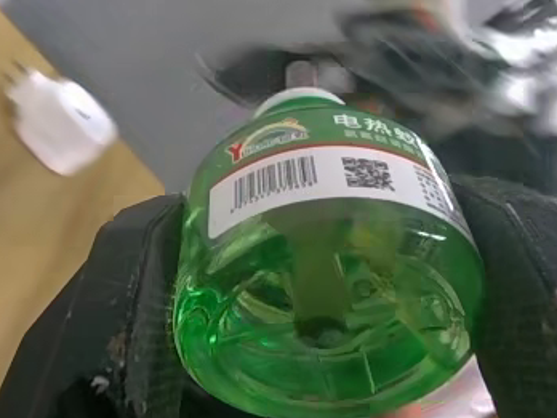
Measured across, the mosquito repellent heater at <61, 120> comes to 8.6 centimetres.
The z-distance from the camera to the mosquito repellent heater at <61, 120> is 46.3 centimetres.
